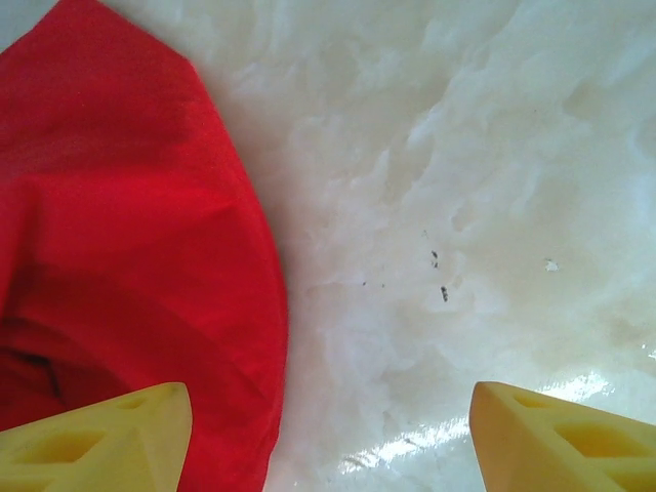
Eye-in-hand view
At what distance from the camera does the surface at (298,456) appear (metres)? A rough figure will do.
0.20 metres.
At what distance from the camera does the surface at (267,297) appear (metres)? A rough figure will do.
0.17 metres.
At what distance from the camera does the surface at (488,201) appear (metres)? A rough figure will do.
0.15 metres.
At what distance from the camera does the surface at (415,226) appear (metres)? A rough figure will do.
0.16 metres.
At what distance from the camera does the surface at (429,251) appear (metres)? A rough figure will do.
0.16 metres.
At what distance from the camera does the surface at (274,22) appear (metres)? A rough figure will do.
0.17 metres.
